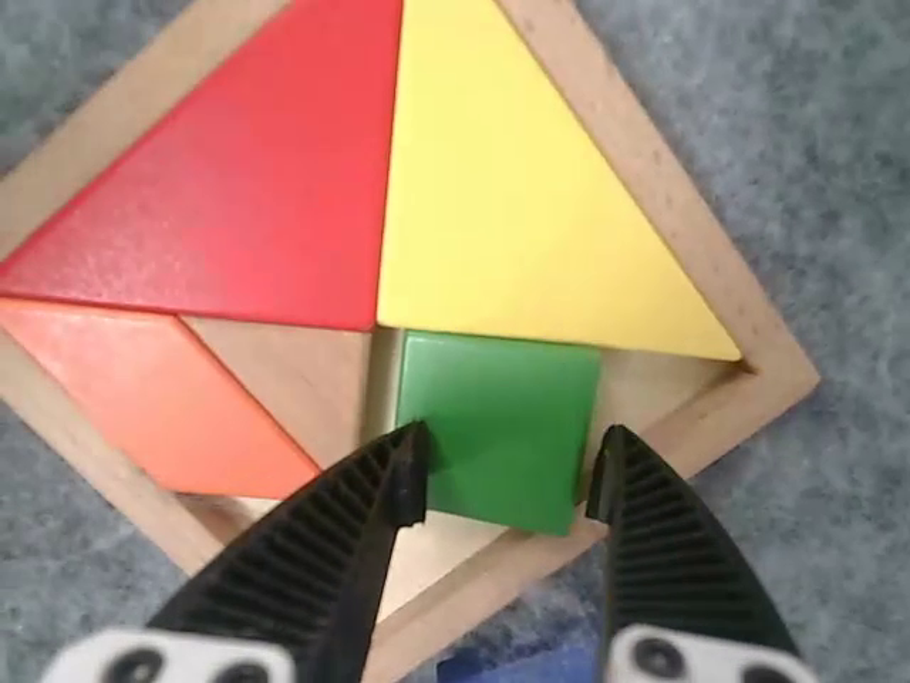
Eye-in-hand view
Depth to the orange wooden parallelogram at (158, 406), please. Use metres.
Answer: Around 0.122 m.
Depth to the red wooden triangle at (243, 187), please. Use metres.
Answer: Around 0.112 m.
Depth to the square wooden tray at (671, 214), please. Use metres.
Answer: Around 0.116 m.
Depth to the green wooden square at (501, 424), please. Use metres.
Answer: Around 0.121 m.
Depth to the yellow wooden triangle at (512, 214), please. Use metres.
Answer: Around 0.114 m.
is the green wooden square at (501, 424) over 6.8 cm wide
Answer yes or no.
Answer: No
